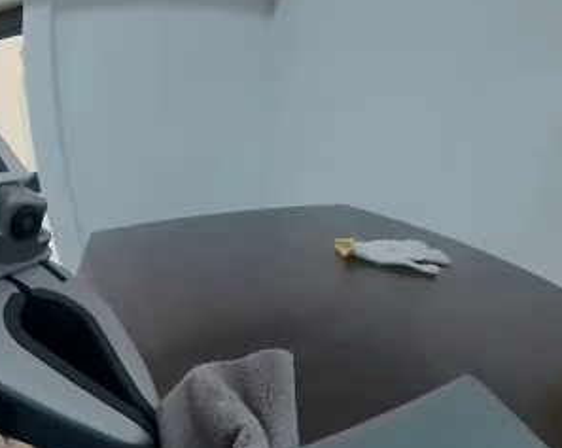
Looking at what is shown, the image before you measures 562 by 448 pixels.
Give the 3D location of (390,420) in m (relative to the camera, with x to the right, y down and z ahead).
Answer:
(0.076, 0.121, 0.151)

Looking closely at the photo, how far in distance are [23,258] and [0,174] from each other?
43 millimetres

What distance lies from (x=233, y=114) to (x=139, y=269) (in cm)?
107.2

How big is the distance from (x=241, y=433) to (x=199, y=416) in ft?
0.08

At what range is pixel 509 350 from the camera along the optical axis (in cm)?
25.0

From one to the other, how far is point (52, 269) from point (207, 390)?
113mm

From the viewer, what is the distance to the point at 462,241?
0.68m

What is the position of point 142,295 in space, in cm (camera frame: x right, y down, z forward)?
(-17.6, 8.4, 33.3)

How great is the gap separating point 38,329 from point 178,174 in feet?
4.01

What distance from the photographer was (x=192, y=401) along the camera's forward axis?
0.11m

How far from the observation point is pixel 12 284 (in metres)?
0.10

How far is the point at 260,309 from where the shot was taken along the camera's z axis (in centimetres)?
30.9

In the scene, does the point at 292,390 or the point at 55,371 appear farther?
the point at 292,390

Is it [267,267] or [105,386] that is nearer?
[105,386]

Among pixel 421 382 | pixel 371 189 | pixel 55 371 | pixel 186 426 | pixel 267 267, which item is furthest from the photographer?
pixel 371 189

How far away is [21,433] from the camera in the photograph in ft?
0.20

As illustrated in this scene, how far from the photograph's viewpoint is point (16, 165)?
12.1cm

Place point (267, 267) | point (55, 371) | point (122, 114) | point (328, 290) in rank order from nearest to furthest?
point (55, 371)
point (328, 290)
point (267, 267)
point (122, 114)

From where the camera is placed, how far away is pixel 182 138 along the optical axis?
1248 millimetres

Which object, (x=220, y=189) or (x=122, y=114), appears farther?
(x=220, y=189)

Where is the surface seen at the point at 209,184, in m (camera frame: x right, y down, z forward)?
(-0.320, -0.188, 1.326)

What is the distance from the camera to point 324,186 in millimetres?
1160

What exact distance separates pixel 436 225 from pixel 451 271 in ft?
1.04
